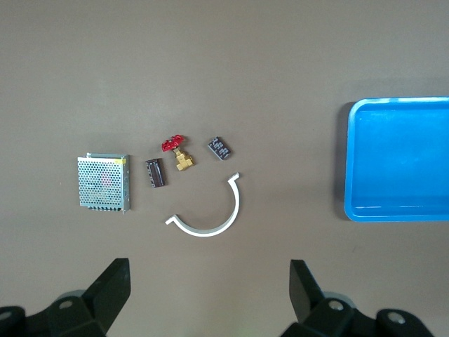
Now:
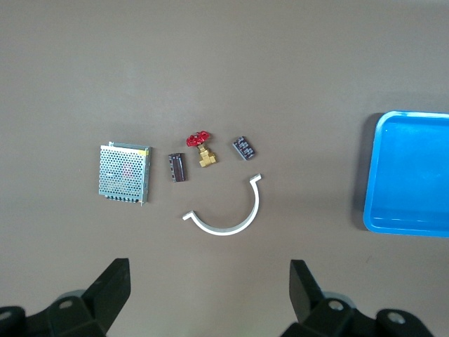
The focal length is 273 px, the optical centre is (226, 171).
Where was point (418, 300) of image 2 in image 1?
[407, 285]
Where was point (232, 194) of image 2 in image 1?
[213, 195]
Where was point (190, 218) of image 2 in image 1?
[173, 222]
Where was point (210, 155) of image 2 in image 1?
[186, 158]
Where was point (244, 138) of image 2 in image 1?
[218, 139]
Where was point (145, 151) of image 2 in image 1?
[122, 159]
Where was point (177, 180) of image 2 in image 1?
[156, 185]
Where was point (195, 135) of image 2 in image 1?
[169, 140]
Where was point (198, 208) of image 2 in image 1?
[181, 212]
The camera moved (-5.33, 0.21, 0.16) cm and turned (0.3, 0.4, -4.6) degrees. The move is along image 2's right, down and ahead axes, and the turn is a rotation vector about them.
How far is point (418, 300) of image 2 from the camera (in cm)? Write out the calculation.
In image 1: (407, 285)
Lens distortion: small
With the camera's turn undone = (407, 285) rotated by (-0.3, -0.4, 4.6) degrees = (395, 300)
Shift in x = 395 - 418 = -23 px
Pixels from centre = 395 - 226 = 169 px
Depth = (focal length * move right - pixels from centre * move ahead) / shift = (273 * (-5.33) - 169 * 0.16) / (-23) = (-1455.09 - 27.04) / (-23) = -1482.13 / (-23) = 64.4 cm
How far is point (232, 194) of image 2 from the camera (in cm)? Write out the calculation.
In image 1: (213, 195)
Lens distortion: small
With the camera's turn undone = (213, 195) rotated by (-0.3, -0.4, 4.6) degrees = (209, 195)
Shift in x = 209 - 232 = -23 px
Pixels from centre = 209 - 226 = -17 px
Depth = (focal length * move right - pixels from centre * move ahead) / shift = (273 * (-5.33) - (-17) * 0.16) / (-23) = (-1455.09 - (-2.72)) / (-23) = -1452.37 / (-23) = 63.1 cm
